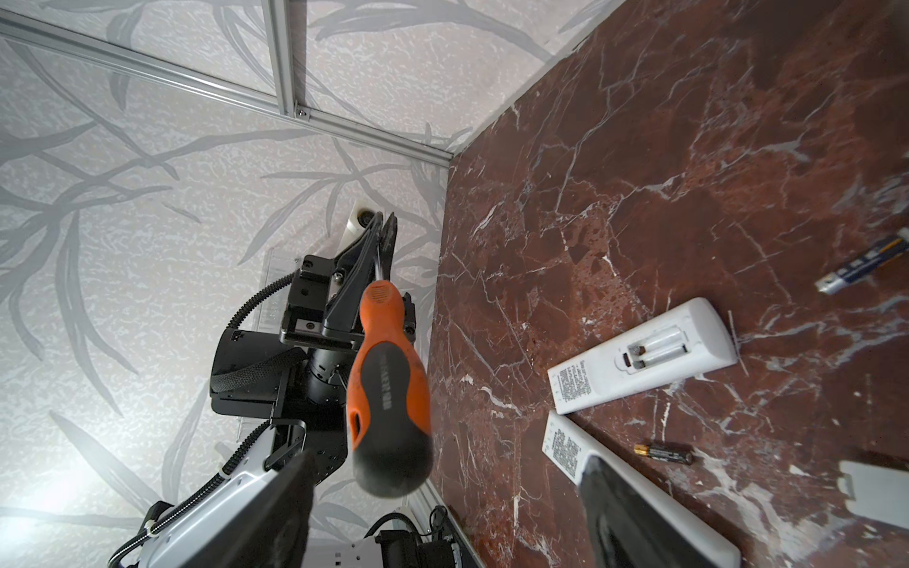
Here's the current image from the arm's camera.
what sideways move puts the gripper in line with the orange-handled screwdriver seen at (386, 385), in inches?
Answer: Left 0.7 inches
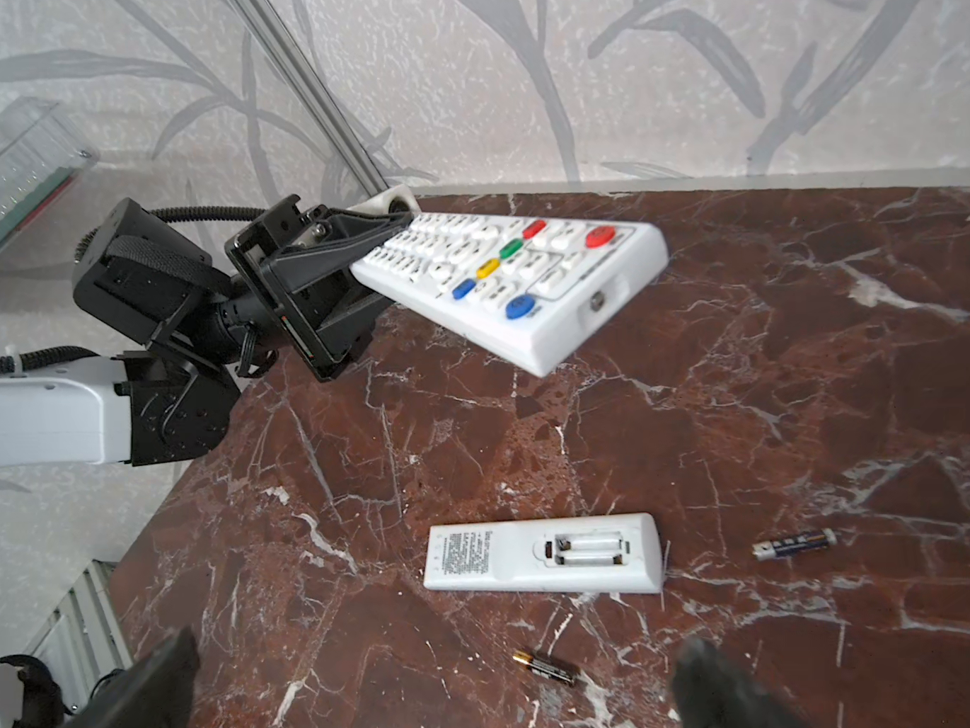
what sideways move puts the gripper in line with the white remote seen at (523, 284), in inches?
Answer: Right 1.2 inches
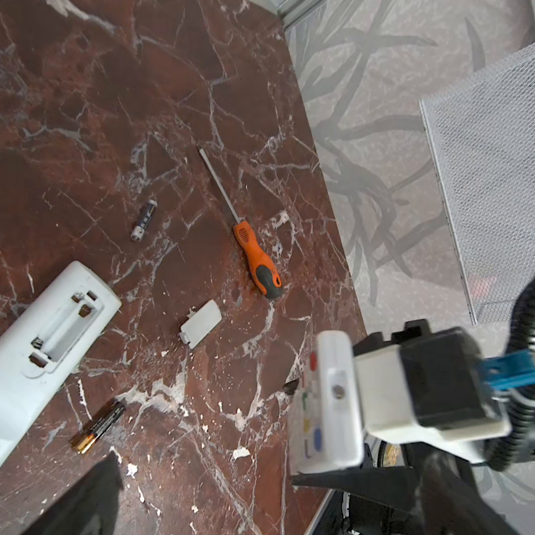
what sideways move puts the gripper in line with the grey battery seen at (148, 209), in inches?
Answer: Left 4.4 inches
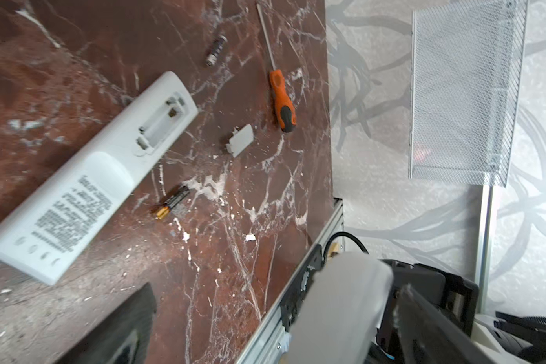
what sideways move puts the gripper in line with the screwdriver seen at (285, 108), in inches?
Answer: Right 0.9 inches
